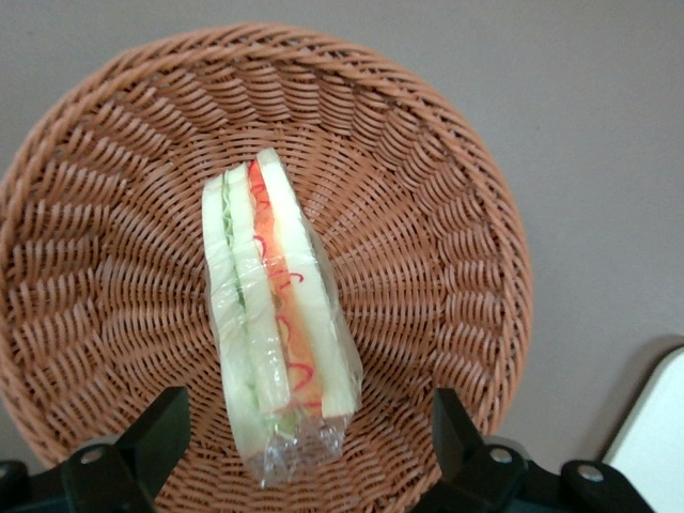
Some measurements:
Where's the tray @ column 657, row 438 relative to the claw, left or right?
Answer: right
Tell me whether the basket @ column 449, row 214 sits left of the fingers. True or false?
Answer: false
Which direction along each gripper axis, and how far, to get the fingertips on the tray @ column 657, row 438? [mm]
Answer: 237 to the right / 95 down / 117 forward
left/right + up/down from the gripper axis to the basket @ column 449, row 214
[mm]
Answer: 74 to the right / 66 up
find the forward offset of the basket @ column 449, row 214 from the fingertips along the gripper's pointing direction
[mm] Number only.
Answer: 90
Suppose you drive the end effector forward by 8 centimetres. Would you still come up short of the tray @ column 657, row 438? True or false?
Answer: true
